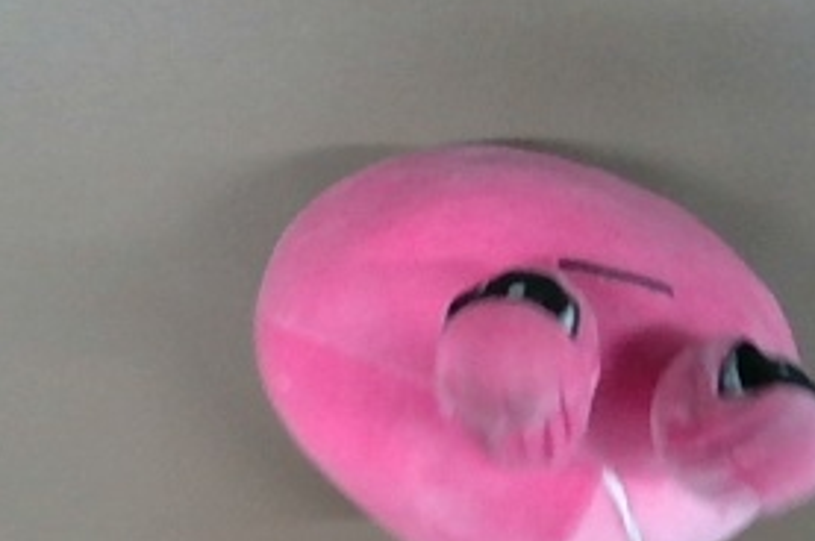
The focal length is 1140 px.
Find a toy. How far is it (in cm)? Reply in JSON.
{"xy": [516, 348], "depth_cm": 27.6}
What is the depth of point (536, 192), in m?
0.347
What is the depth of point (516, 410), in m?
0.274
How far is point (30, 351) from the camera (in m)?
0.469
